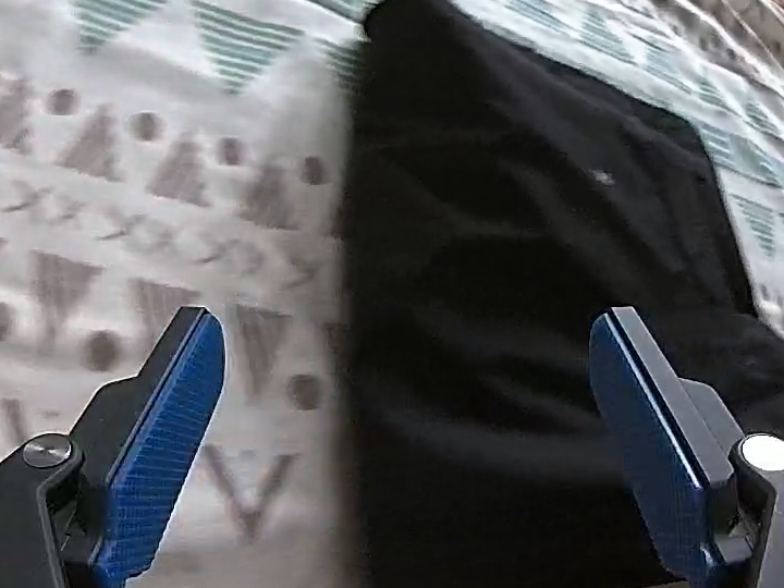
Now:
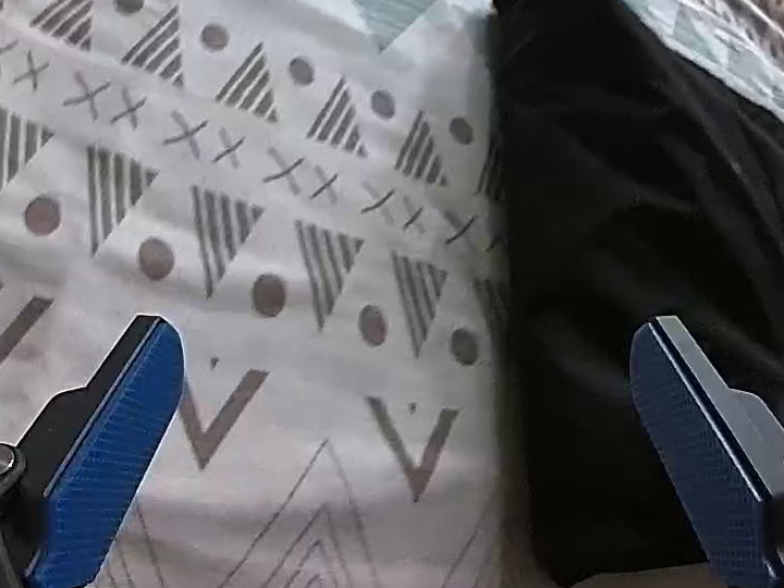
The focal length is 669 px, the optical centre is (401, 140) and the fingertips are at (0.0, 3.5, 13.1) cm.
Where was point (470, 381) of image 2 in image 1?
[311, 426]
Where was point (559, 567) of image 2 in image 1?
out of view
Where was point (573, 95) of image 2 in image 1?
[406, 127]
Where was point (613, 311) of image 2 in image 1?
[439, 353]
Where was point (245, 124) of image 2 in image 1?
[86, 186]
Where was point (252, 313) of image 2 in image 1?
[83, 368]
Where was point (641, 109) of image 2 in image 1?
[478, 134]
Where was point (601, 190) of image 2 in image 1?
[430, 226]
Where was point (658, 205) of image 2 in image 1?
[494, 235]
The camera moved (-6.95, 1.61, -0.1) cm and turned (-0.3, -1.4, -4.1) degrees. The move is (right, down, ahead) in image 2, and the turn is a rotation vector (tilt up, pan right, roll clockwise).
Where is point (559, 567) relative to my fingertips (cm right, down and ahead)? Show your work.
Same point in image 1: out of view, so can't triangulate
Depth by eye: about 22.5 cm
Right of the camera: about 6.4 cm
Down from the camera: about 17.3 cm
From the fingertips = (right, down, depth) - fingertips = (6.4, 17.3, 22.5) - (0.0, 3.5, 13.1) = (6.4, 13.8, 9.4) cm
Between the fingers? no
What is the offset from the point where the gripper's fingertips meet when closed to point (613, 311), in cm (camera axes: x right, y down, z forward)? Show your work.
Same point in image 1: (439, 353)
Lens distortion: significant, but it mostly cancels in the depth
Corrected for the turn = (439, 353) rotated by (0.3, 1.4, 4.1) degrees = (440, 352)
Parallax in x = 440 - 613 = -173 px
Pixels from centre = 440 - 401 = 39 px
Depth = (focal length * move right - pixels from centre * move ahead) / parallax = (669 * (-6.95) - 39 * (-0.1)) / (-173) = (-4649.55 - (-3.9)) / (-173) = -4645.65 / (-173) = 26.9 cm
Right of the camera: about 9.1 cm
Down from the camera: about 7.3 cm
From the fingertips = (right, down, depth) - fingertips = (9.1, 7.3, 26.9) - (0.0, 3.5, 13.1) = (9.1, 3.8, 13.8) cm
Between the fingers? no
